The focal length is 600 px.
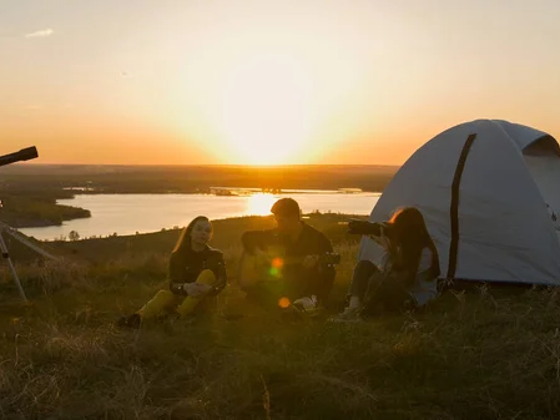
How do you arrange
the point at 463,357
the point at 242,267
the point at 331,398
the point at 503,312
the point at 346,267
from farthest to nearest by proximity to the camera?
the point at 346,267 > the point at 242,267 > the point at 503,312 > the point at 463,357 > the point at 331,398

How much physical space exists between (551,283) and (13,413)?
255 inches

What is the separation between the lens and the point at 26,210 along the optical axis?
41.8 m

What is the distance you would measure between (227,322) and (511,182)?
4314 mm

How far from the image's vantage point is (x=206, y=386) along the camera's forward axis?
4.45m

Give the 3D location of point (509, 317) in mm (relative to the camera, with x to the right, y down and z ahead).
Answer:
(2337, 1093, 6176)

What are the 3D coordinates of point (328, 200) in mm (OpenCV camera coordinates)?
(4726, -968, 58636)

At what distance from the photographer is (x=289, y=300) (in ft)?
24.6

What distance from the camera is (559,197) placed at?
882 centimetres

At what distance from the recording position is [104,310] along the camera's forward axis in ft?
24.8

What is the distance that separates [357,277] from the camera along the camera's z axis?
697cm

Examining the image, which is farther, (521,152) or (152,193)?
(152,193)

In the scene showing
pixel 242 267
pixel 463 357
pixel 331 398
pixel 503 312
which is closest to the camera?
pixel 331 398

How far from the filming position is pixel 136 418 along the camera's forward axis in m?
3.82

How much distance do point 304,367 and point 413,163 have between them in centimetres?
517

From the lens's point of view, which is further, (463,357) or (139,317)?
(139,317)

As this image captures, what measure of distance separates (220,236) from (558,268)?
15.7m

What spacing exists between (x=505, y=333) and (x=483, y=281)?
2.50 metres

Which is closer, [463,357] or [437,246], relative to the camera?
[463,357]

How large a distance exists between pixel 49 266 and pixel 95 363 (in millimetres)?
5382

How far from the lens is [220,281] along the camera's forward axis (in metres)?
7.18

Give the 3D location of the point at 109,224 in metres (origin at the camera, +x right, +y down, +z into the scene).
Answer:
(-10.35, 0.91, 36.24)

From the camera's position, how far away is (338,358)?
519 centimetres
